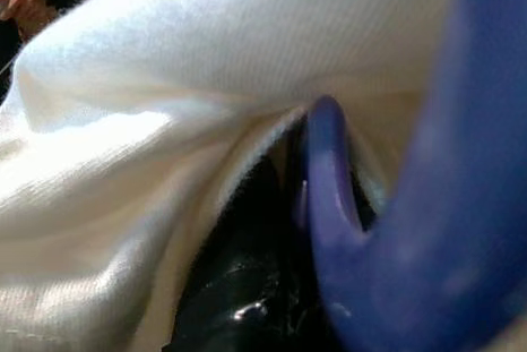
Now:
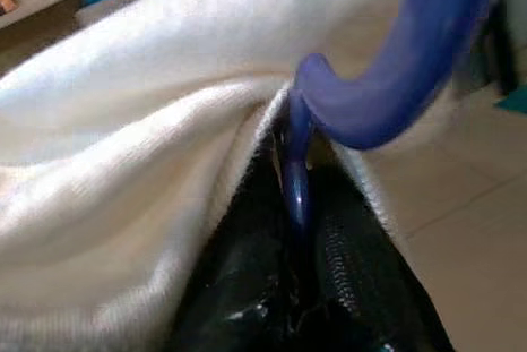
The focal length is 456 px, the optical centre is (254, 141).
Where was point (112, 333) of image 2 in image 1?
moved
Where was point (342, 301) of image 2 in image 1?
on the gripper
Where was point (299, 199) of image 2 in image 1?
moved
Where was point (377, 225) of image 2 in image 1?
on the gripper
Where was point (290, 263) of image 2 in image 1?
on the gripper
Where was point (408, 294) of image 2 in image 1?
on the gripper
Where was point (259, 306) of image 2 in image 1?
on the gripper
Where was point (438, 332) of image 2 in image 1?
on the gripper
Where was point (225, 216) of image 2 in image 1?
on the gripper
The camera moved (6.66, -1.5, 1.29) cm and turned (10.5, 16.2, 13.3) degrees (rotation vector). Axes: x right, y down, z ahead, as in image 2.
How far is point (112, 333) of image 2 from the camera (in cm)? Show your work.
Match in image 1: it moved, so can't triangulate
Estimated depth ≈ 6.2 cm
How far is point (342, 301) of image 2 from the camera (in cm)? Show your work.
Match in image 1: it moves with the camera, so can't triangulate
Estimated depth ≈ 5.9 cm
